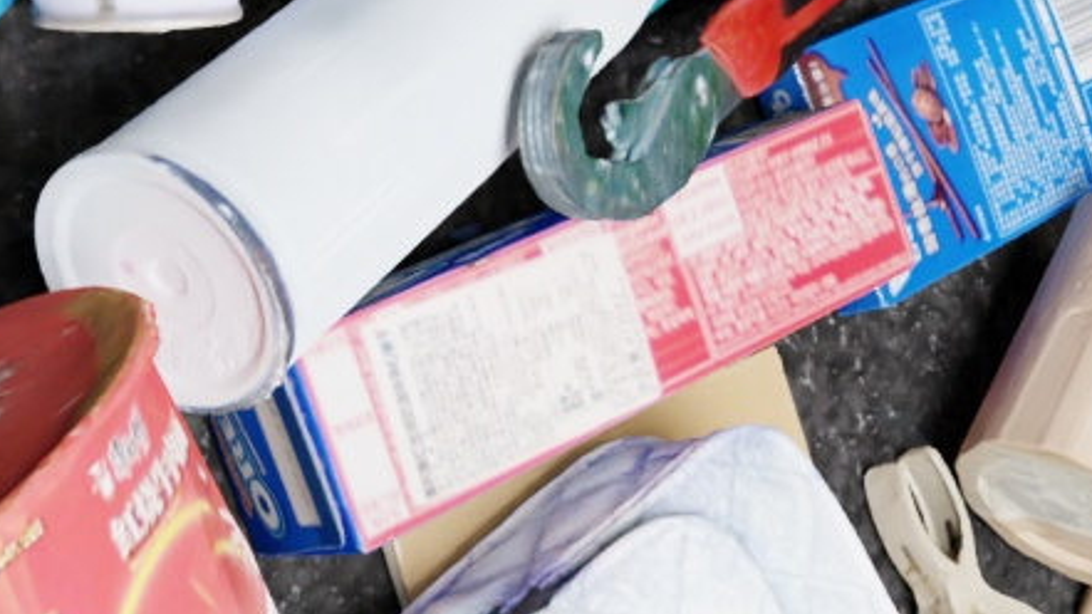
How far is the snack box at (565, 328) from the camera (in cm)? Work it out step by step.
Edge pixels: (235, 497), (885, 163)
Actual size ≈ 19.8 cm
Apparent size = √((885 - 235)² + (497 - 163)²) = 731 px
Focal length ≈ 2270 px
Distance from the camera = focal length · actual size / apparent size = 2270 · 19.8 / 731 = 61.5 cm
